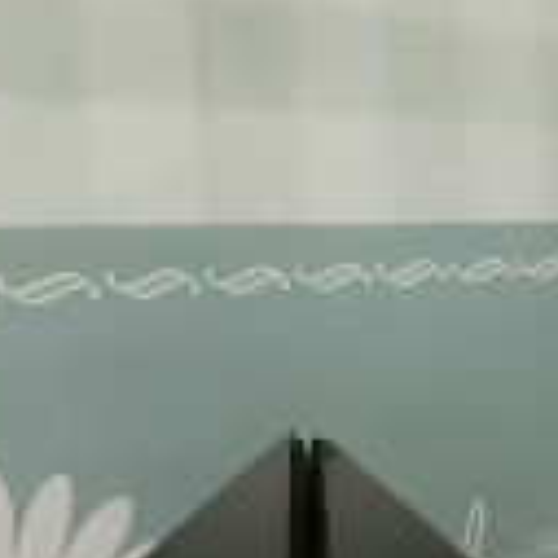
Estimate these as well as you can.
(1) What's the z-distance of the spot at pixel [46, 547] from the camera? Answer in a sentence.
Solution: The spot at pixel [46, 547] sits about 0.314 metres away.
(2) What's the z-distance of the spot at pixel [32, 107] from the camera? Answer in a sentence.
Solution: The spot at pixel [32, 107] sits about 0.325 metres away.
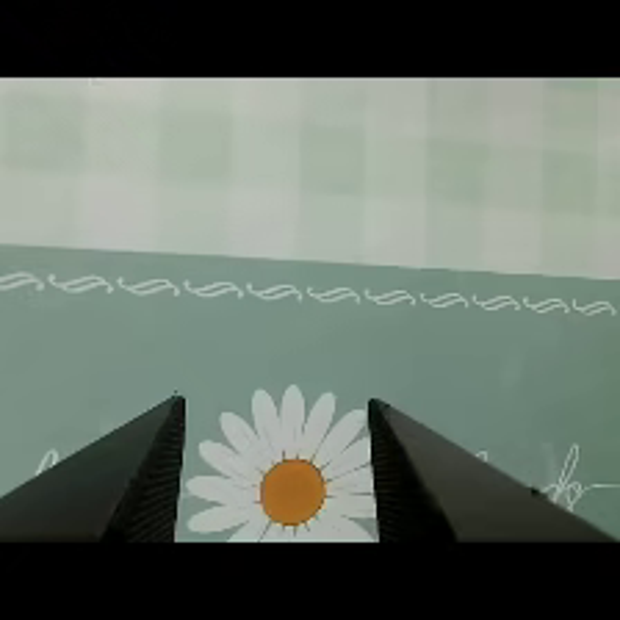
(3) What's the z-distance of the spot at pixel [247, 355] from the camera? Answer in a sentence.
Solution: The spot at pixel [247, 355] sits about 0.367 metres away.
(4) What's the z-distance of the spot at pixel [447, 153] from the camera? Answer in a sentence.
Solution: The spot at pixel [447, 153] sits about 0.391 metres away.
